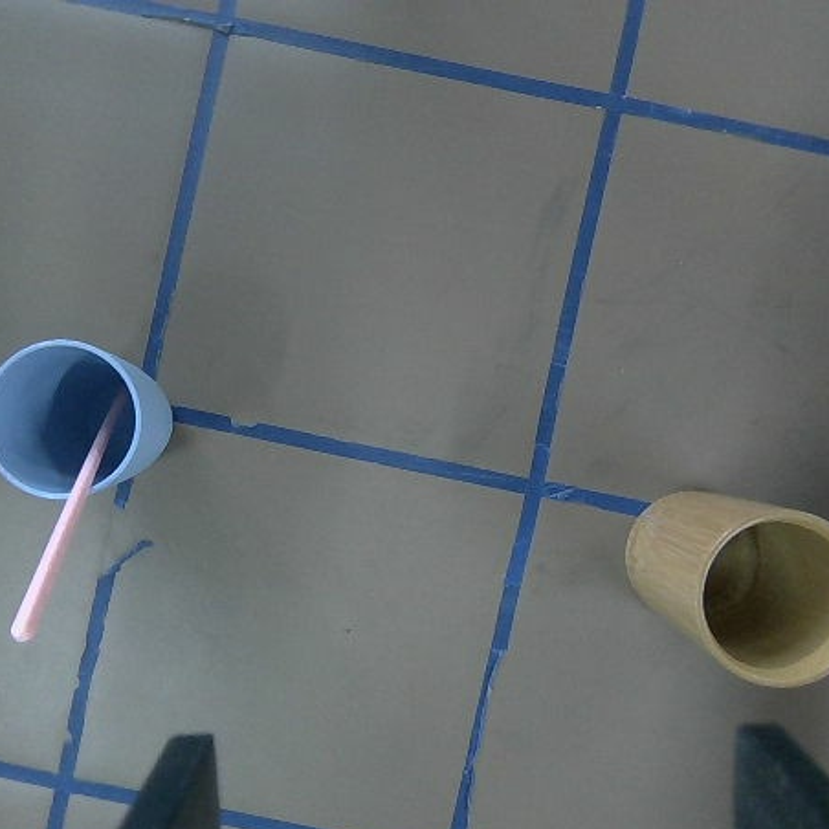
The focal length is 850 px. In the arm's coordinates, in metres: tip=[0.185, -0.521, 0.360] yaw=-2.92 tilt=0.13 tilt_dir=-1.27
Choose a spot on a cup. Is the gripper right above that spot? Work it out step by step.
Cup: pixel (756, 578)
Spot straight below the gripper: (436, 558)
Gap right in the image: about 0.191 m
Gap up in the image: about -0.014 m
Image right, in the arm's axes = (cos(yaw), sin(yaw)) = (cos(-2.92), sin(-2.92)) = (-0.976, -0.220)
Image up, in the arm's axes = (-sin(yaw), cos(yaw)) = (0.220, -0.976)
Move = gap right * image right + gap up * image up = 0.191 * (-0.976, -0.220) + (-0.014) * (0.220, -0.976) = (-0.189, -0.028) m
Target = tip + move = (0.185, -0.521) + (-0.189, -0.028) = (-0.004, -0.549) m
Distance to move = sqrt((-0.189)^2 + (-0.028)^2) = 0.191 m
Lined up (within 0.02 m)? 0.191 >= 0.02, so no
